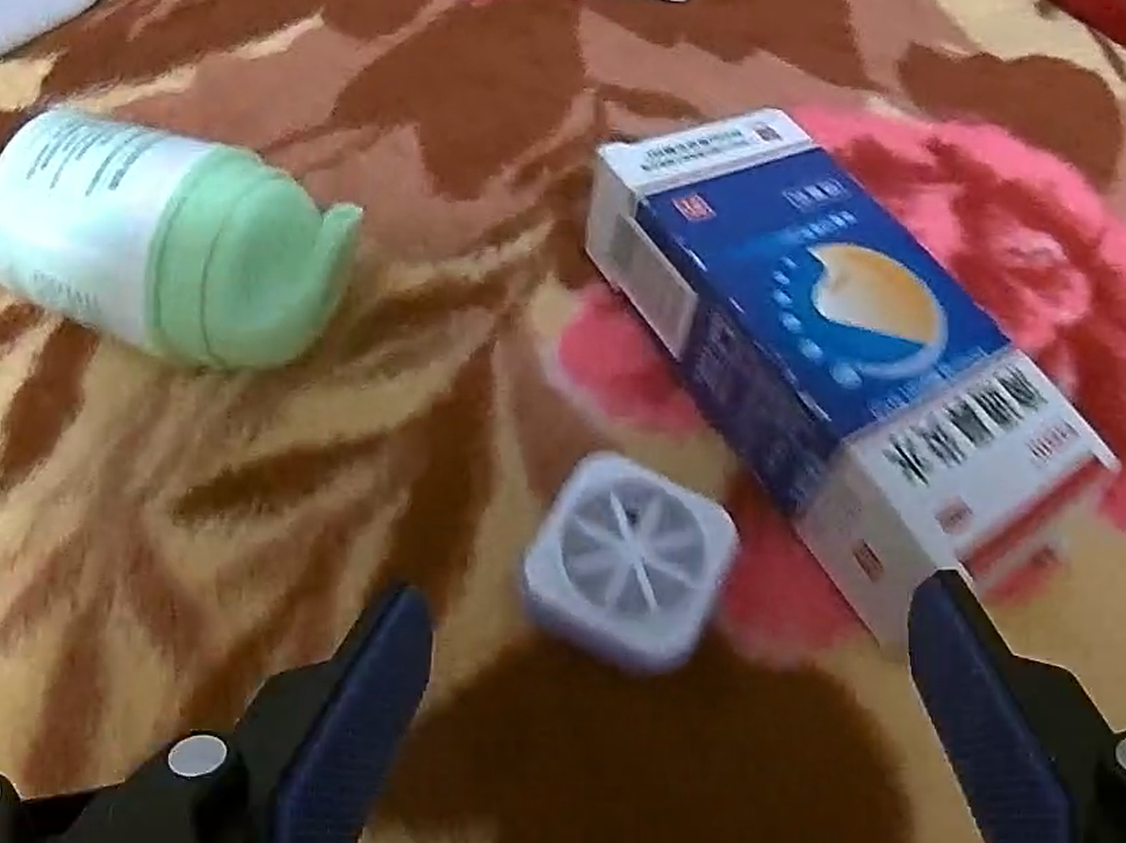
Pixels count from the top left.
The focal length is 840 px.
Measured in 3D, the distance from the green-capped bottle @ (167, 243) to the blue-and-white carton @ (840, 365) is 128mm.
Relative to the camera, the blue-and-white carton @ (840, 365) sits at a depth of 148mm.
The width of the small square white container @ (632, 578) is 32mm.
